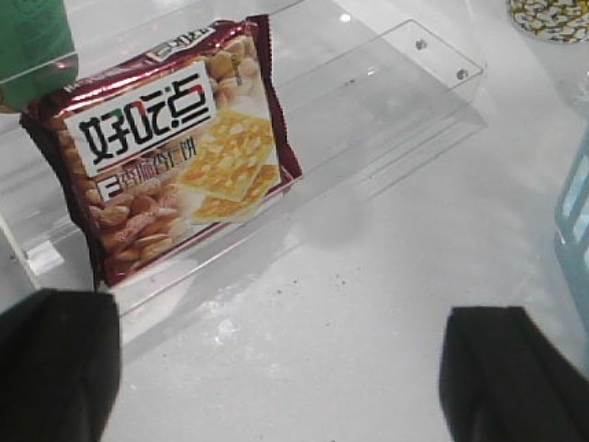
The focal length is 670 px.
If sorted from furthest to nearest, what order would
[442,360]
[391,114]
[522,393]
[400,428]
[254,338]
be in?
[391,114] > [254,338] > [400,428] > [442,360] > [522,393]

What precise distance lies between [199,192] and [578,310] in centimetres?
24.1

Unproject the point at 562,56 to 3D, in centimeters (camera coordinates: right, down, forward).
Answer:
(22.4, -13.8, 56.2)

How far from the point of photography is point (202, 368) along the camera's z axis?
15.20 inches

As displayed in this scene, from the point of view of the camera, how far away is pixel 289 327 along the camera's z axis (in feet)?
1.325

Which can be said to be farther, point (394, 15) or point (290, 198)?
point (394, 15)

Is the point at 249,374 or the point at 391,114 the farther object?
the point at 391,114

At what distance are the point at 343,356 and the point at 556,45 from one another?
347mm

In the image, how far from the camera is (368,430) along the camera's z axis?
0.370 metres

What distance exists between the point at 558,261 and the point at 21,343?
0.402m

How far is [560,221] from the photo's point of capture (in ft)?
1.433

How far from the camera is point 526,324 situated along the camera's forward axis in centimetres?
10.4

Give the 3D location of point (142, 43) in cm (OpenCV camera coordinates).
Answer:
(-8.4, -9.8, 36.6)

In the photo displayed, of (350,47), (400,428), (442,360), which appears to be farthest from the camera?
(350,47)

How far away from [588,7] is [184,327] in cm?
40.5

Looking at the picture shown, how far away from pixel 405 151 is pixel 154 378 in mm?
239

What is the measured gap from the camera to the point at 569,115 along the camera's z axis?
52.0 centimetres

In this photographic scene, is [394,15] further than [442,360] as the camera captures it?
Yes

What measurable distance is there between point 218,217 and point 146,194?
56 millimetres

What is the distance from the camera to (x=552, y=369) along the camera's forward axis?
9.3 cm

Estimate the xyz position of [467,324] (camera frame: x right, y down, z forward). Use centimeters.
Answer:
(2.6, 1.6, 10.4)

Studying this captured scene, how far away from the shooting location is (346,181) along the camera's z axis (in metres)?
0.473

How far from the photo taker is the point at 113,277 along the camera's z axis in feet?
1.277
